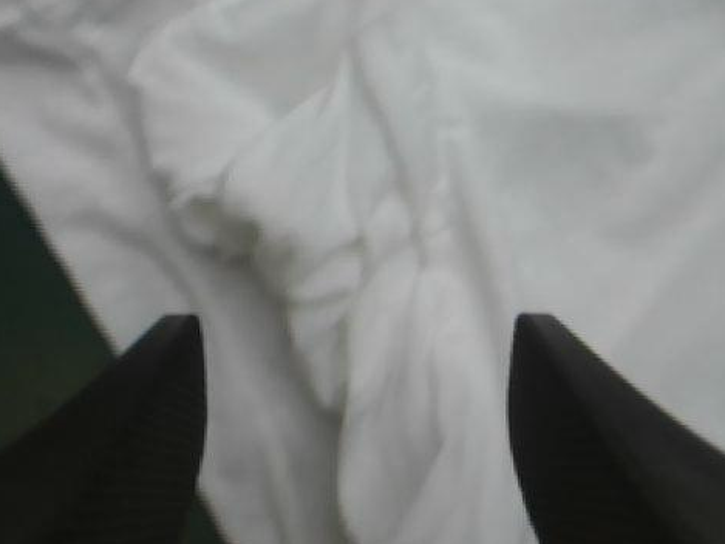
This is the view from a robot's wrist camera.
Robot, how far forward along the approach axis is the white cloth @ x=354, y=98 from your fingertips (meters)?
0.134 m in the pointing direction.
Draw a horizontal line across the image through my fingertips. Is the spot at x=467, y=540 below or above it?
The spot at x=467, y=540 appears below the fingertips in the image.
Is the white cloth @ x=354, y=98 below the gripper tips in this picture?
No.
